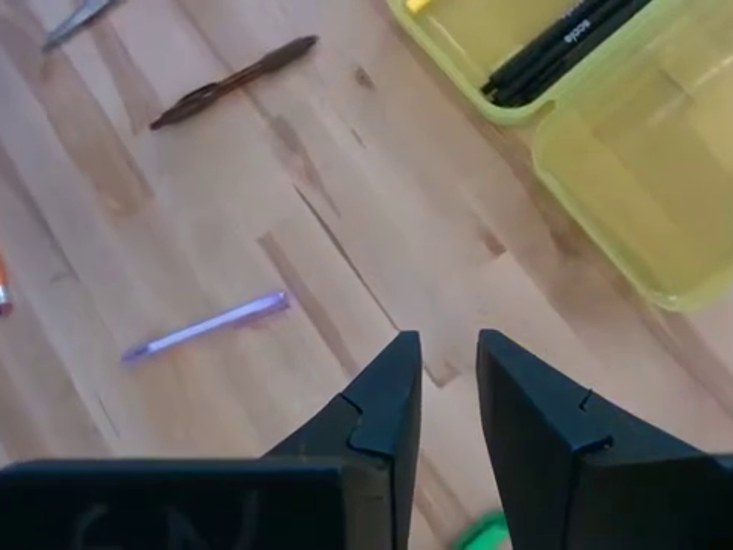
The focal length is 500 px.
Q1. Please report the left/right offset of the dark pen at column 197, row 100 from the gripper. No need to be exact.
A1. left by 7 inches

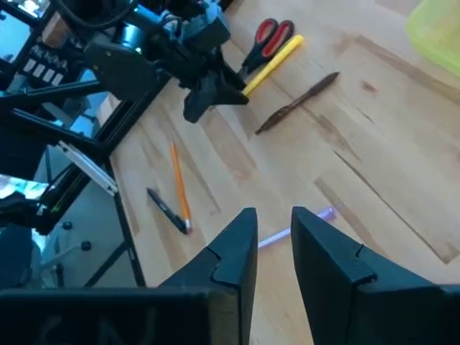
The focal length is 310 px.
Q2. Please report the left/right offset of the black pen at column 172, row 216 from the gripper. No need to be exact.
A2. left by 5 inches

